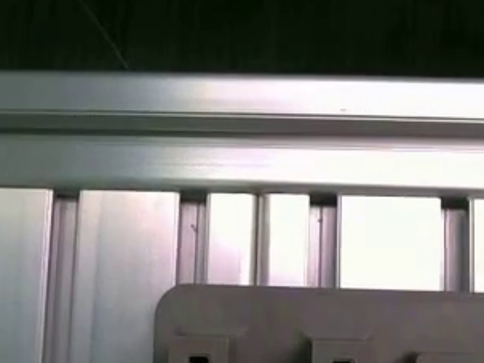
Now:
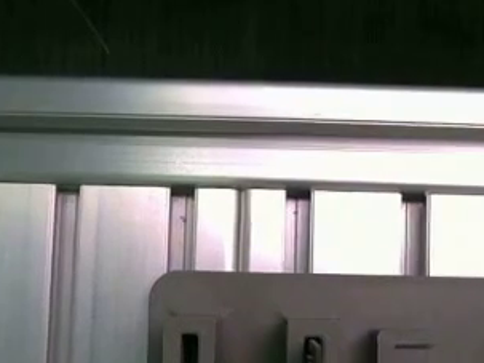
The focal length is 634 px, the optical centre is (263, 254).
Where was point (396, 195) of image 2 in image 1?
[435, 201]
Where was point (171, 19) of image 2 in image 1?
[191, 34]
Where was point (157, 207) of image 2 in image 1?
[165, 214]
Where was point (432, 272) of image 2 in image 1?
[477, 288]
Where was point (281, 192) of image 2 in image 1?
[305, 198]
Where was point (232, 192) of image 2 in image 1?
[249, 198]
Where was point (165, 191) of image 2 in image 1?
[174, 196]
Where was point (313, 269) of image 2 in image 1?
[341, 283]
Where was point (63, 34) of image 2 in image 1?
[82, 49]
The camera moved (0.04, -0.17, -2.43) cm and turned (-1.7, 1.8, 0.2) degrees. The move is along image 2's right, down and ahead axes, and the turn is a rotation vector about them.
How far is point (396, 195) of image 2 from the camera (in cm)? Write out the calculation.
In image 1: (435, 201)
Lens distortion: small
Corrected for the turn = (435, 201) rotated by (1.7, -1.8, -0.2) degrees = (414, 182)
Disparity in x = 414 - 396 = 18 px
Pixels from centre = 414 - 263 = 151 px
Depth = (focal length · move right - pixels from centre · move ahead) / disparity = (634 · 0.04 - 151 · (-2.43)) / 18 = (25.36 - (-366.93)) / 18 = 392.29 / 18 = 21.8 cm
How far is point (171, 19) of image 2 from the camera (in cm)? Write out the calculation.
In image 1: (191, 34)
Lens distortion: small
Corrected for the turn = (191, 34) rotated by (1.7, -1.8, -0.2) degrees = (169, 12)
Disparity in y = 12 - 19 = -7 px, too small to triangulate
Estimated depth ≈ 100.1 cm
